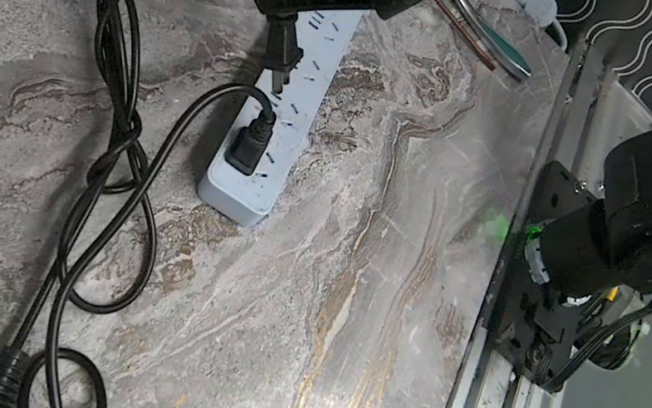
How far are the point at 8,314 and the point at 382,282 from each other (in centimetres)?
22.6

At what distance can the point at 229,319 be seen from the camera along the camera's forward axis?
32.5 centimetres

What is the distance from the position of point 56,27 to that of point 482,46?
37.1cm

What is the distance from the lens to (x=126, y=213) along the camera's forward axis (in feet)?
1.016

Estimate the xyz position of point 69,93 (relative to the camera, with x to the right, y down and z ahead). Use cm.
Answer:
(-15.0, -6.0, 32.9)

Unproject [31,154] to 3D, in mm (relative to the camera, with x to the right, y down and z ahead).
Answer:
(-161, -25, 306)

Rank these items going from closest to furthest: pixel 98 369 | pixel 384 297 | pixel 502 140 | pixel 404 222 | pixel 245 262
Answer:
pixel 98 369
pixel 245 262
pixel 384 297
pixel 404 222
pixel 502 140

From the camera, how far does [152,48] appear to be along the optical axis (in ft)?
1.204

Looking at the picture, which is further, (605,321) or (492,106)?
(492,106)

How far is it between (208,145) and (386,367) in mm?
178

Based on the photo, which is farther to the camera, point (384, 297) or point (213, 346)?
point (384, 297)

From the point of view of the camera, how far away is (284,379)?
0.327 meters

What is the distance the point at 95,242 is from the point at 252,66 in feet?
0.549

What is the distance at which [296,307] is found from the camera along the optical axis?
13.73 inches

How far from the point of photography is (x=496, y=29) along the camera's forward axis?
56.2 centimetres

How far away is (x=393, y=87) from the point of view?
463 mm

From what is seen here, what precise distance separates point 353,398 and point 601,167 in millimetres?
369

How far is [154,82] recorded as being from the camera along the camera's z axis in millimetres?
358

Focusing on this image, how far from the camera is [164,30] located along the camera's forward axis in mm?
376

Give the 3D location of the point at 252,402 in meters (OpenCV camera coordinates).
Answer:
(-0.042, 0.105, 0.314)

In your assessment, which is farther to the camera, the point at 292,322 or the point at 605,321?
the point at 605,321

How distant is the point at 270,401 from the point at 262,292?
0.200ft

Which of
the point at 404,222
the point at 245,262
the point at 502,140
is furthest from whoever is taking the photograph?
the point at 502,140
